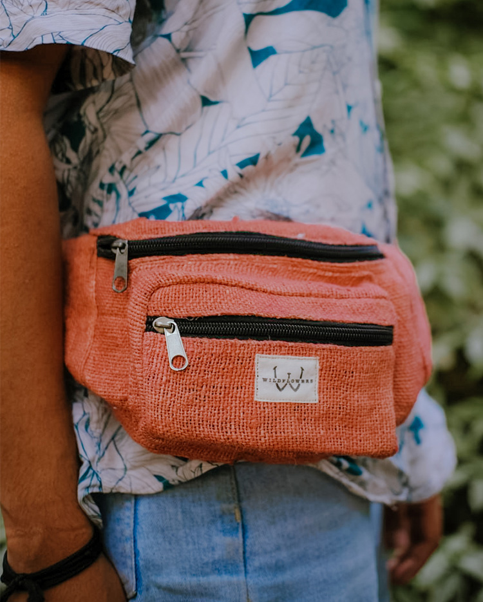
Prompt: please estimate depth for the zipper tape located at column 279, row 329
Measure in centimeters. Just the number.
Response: 50.7

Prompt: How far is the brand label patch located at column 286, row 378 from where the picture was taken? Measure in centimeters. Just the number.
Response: 50.7

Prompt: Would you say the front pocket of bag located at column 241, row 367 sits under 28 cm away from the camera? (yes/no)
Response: no

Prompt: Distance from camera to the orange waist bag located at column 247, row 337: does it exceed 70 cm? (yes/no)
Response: no

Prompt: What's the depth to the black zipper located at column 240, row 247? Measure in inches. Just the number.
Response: 20.8

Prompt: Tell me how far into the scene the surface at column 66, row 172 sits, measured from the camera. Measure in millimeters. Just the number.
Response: 583

